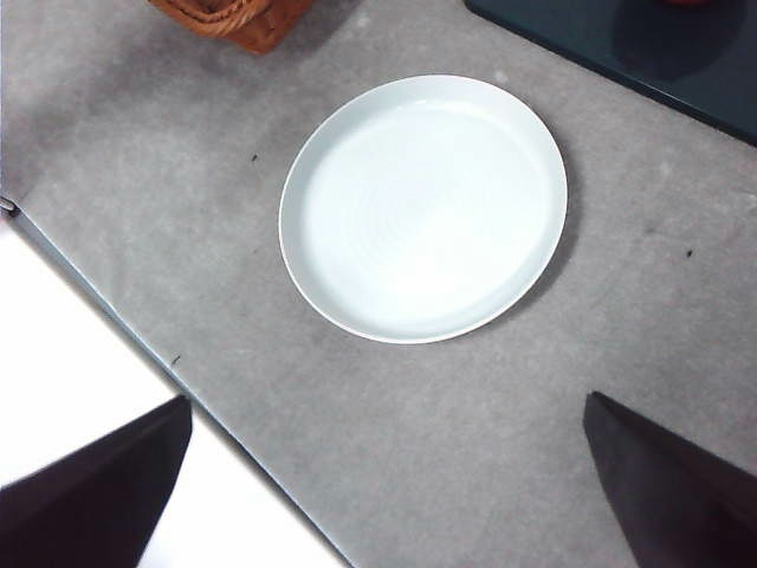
the plate span across - 18.5 centimetres
depth to the tray - 34.6 centimetres
